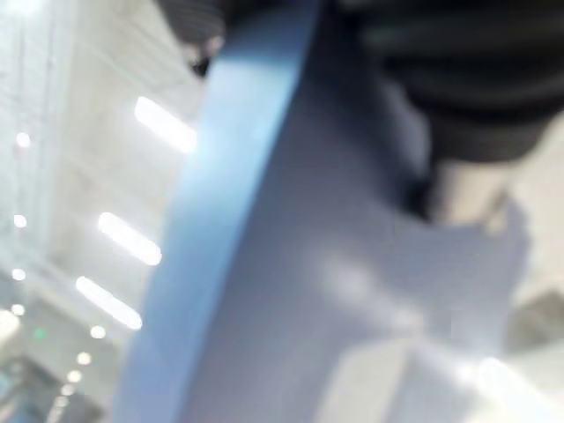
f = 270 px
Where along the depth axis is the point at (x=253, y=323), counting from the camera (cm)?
Roughly 7.9 centimetres.
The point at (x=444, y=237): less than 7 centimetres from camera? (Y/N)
N.
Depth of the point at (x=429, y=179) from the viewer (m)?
Roughly 0.084 metres.
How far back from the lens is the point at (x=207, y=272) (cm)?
Roughly 7.4 centimetres.
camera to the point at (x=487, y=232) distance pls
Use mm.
Roughly 140 millimetres.
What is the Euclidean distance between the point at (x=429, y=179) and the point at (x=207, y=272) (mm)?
Roughly 71 millimetres.
